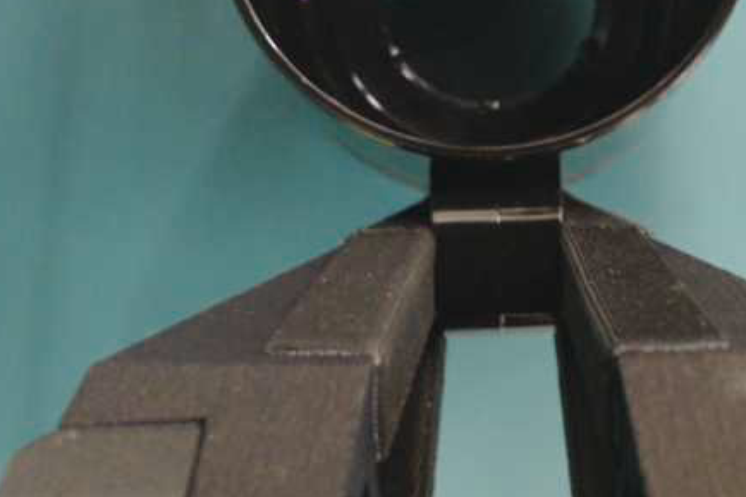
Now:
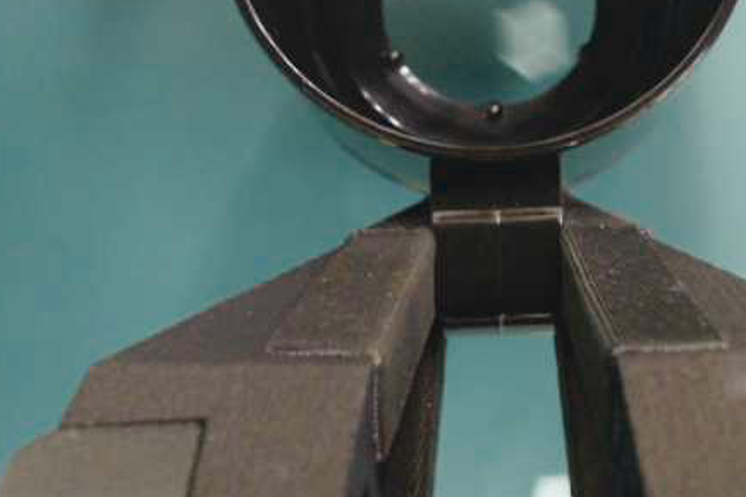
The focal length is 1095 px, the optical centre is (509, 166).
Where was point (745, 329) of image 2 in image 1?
on the gripper
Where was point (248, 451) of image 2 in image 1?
on the gripper
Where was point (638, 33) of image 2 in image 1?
moved
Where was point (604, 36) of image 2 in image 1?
moved
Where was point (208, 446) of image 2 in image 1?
on the gripper
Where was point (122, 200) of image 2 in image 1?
out of view
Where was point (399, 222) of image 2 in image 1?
on the gripper
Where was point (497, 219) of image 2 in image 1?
moved
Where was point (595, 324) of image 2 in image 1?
on the gripper
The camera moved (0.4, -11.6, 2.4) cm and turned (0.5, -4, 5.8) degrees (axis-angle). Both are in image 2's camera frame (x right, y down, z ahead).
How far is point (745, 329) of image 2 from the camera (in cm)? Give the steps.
Match in image 1: it moves with the camera, so can't triangulate
Estimated depth ~ 10.3 cm
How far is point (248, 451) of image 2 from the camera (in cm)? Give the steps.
Match in image 1: it moves with the camera, so can't triangulate
Estimated depth ~ 8.2 cm
